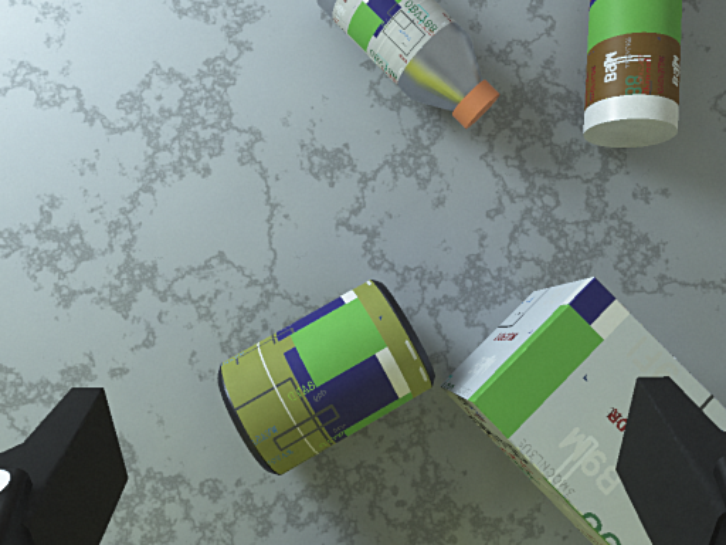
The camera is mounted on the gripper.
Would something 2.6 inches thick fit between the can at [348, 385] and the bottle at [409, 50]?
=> yes
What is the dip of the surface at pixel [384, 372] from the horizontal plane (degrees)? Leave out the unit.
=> 21
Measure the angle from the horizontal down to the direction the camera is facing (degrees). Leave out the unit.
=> 84
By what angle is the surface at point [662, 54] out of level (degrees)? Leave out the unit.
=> 14
